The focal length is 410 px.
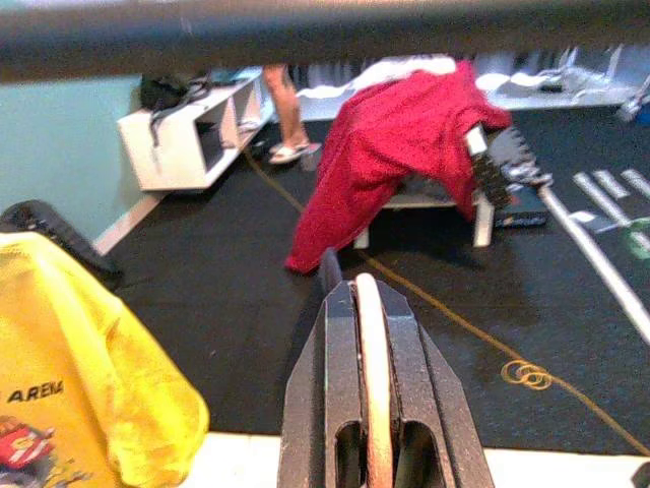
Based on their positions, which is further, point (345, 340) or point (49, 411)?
point (49, 411)

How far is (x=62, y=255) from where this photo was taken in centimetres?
34.2

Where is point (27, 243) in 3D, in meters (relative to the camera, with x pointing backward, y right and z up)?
(-0.316, -0.227, -0.004)

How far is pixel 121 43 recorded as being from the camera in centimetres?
11.0

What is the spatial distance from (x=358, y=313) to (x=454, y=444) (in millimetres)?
32

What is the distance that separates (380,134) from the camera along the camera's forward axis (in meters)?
1.207

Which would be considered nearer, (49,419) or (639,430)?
(49,419)

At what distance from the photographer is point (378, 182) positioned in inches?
46.78

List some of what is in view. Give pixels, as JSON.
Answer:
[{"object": "thin pale hanger", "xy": [368, 377]}]

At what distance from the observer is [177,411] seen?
16.56 inches

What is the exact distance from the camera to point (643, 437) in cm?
86.3

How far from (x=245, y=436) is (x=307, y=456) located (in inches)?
38.99

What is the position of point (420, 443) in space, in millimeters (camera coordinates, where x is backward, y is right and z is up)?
(-68, 16, -34)

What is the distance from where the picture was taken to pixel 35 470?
0.356 metres

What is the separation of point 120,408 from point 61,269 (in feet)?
0.435

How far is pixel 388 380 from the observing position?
0.074 meters

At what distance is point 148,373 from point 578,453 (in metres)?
0.893

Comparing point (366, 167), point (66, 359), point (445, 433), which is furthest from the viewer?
point (366, 167)
